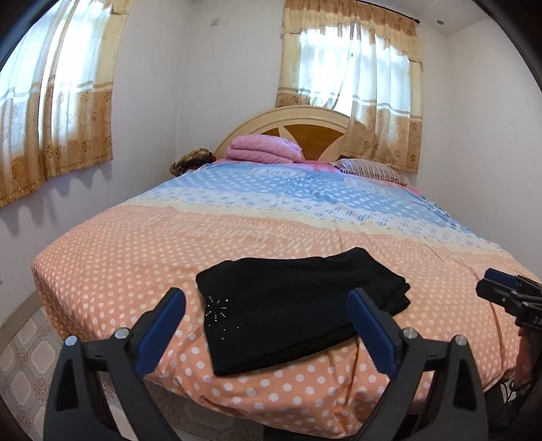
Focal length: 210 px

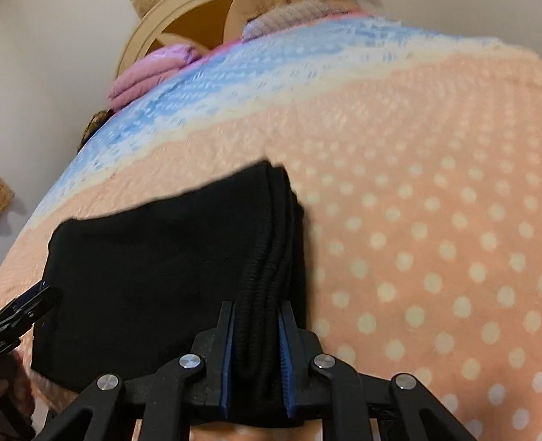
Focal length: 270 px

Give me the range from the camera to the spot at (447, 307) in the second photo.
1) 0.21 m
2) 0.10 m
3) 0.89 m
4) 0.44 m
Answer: 2)
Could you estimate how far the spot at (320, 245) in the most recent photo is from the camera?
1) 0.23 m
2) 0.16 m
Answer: 2)
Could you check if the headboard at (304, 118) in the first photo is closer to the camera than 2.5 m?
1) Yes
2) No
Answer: 1)
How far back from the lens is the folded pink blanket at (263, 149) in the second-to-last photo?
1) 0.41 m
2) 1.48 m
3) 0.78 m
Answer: 2)
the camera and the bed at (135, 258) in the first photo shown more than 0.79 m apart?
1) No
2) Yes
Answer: 1)
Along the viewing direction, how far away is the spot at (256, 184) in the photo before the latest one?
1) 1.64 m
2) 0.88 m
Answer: 2)
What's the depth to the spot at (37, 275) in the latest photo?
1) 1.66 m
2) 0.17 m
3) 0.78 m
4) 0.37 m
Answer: 4)
